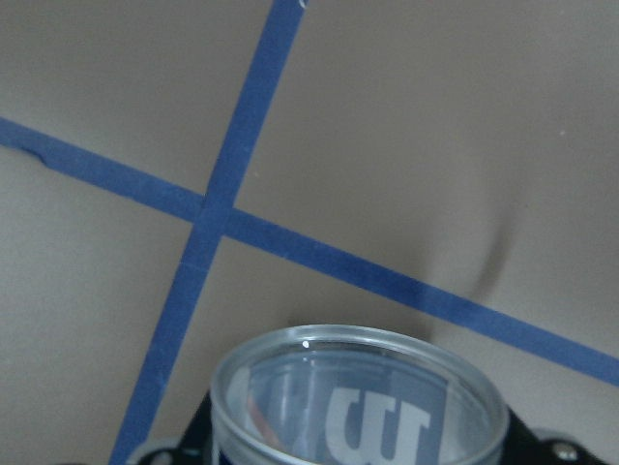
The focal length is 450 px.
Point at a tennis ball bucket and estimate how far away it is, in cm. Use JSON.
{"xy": [330, 394], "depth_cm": 15.8}
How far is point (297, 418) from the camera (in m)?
0.156
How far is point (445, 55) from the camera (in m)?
0.146
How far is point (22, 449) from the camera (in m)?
0.160
